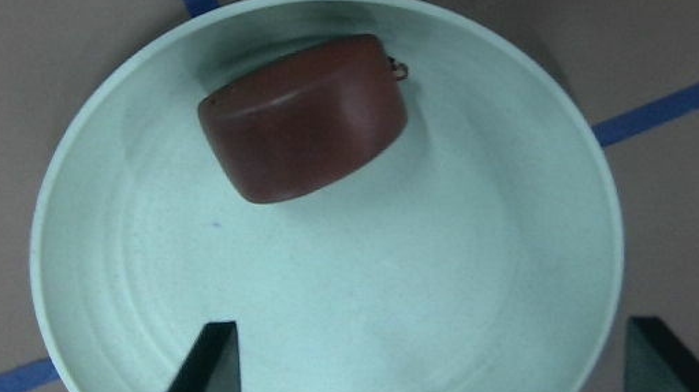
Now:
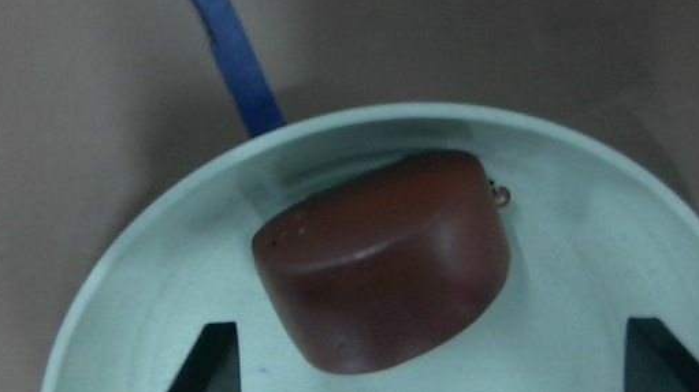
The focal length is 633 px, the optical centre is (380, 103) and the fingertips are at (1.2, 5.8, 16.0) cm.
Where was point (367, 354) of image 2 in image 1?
[284, 182]
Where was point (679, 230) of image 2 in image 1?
[544, 96]
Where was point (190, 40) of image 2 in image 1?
out of view
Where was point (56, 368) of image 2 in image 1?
[43, 210]
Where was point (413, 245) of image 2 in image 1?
[319, 94]
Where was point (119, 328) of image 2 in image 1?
[94, 184]
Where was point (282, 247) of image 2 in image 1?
[218, 103]
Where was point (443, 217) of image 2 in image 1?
[344, 76]
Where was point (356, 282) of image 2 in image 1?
[273, 121]
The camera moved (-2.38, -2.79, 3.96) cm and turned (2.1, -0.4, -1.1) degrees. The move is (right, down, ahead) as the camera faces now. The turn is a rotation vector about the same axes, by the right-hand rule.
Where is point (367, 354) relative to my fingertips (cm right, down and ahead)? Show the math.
Same point in image 1: (284, 182)
Lens distortion: small
Corrected for the turn = (284, 182) rotated by (-2.1, 0.4, 1.1) degrees = (286, 204)
Shift in y = 204 - 354 = -150 px
Pixels from centre = 204 - 103 = 101 px
Depth = (focal length · move down - pixels from centre · move ahead) / shift = (633 · (-2.79) - 101 · 3.96) / (-150) = (-1766.07 - 399.96) / (-150) = -2166.03 / (-150) = 14.4 cm
Right of the camera = (x - centre x) · depth / focal length = (367 - 380) · 14.4 / 633 = -0.3 cm
Down from the camera = (y - centre y) · depth / focal length = (354 - 103) · 14.4 / 633 = 5.7 cm
Offset = (right, down, depth) - fingertips = (-0.3, 5.7, 14.4) - (1.2, 5.8, 16.0) = (-1.5, -0.1, -1.6) cm
Is that point where the fingertips would close? yes
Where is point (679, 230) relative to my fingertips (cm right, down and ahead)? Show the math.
Same point in image 1: (544, 96)
Lens distortion: small
Corrected for the turn = (544, 96) rotated by (-2.1, 0.4, 1.1) degrees = (549, 122)
Shift in x = 549 - 679 = -130 px
Pixels from centre = 549 - 380 = 169 px
Depth = (focal length · move right - pixels from centre · move ahead) / shift = (633 · (-2.38) - 169 · 3.96) / (-130) = (-1506.54 - 669.24) / (-130) = -2175.78 / (-130) = 16.7 cm
Right of the camera = (x - centre x) · depth / focal length = (679 - 380) · 16.7 / 633 = 7.9 cm
Down from the camera = (y - centre y) · depth / focal length = (230 - 103) · 16.7 / 633 = 3.4 cm
Offset = (right, down, depth) - fingertips = (7.9, 3.4, 16.7) - (1.2, 5.8, 16.0) = (6.7, -2.4, 0.7) cm
Is that point where the fingertips would close? no
